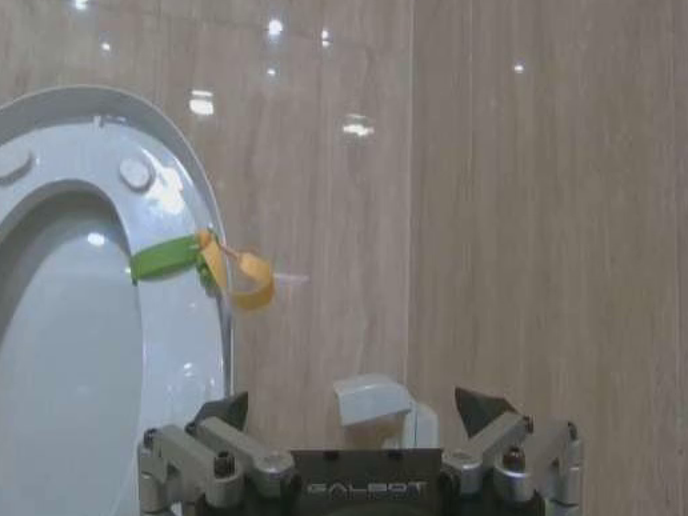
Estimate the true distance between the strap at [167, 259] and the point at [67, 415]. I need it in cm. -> 15.9 centimetres
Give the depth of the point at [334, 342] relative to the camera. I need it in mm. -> 739 millimetres
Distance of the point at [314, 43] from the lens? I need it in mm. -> 822 millimetres
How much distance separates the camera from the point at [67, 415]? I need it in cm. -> 43.4 centimetres
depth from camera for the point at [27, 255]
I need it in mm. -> 465 millimetres
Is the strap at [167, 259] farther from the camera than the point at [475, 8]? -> no
